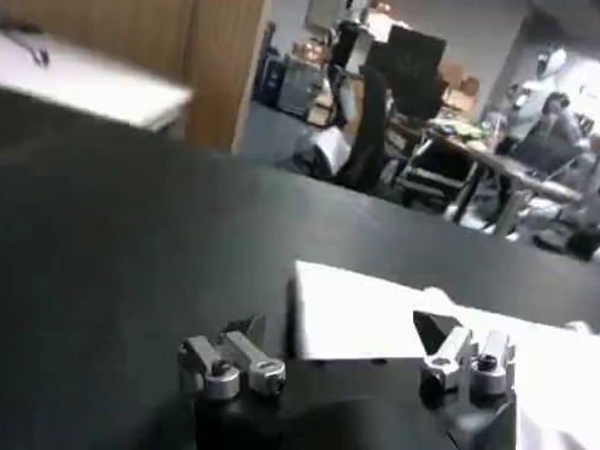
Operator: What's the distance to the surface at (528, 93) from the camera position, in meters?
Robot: 2.82
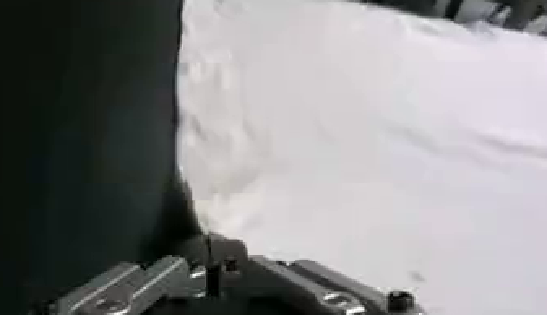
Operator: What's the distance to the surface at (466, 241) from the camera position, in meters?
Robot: 0.35
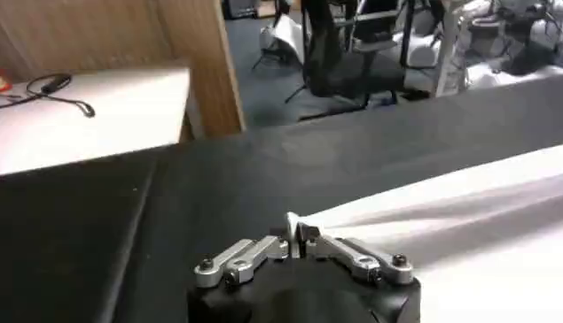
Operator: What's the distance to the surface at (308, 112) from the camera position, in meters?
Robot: 2.34
